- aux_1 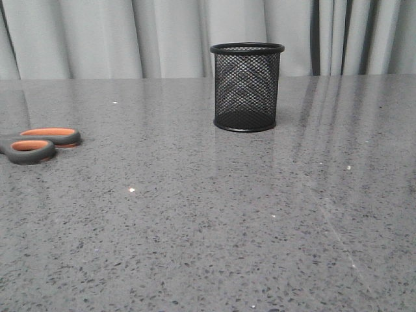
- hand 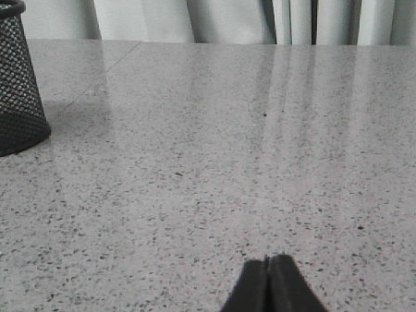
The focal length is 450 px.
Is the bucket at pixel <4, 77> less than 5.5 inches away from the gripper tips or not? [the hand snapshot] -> No
